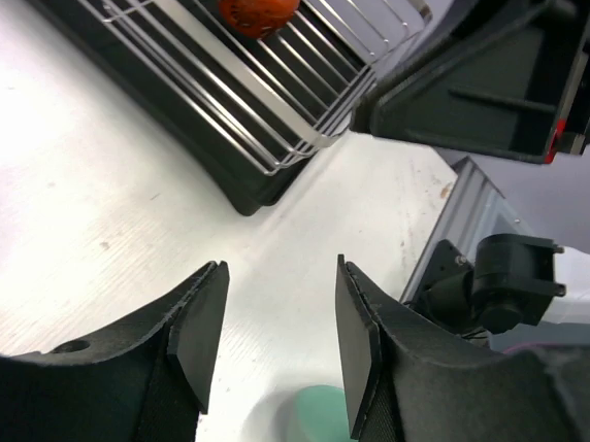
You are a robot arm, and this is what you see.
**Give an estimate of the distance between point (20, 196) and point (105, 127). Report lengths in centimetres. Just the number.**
9.6

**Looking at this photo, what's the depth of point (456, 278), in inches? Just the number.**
17.9

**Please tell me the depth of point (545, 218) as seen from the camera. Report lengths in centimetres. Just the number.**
67.2

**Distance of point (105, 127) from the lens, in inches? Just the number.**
14.5

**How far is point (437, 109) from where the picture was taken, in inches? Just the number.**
6.4

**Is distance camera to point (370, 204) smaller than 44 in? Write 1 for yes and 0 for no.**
1

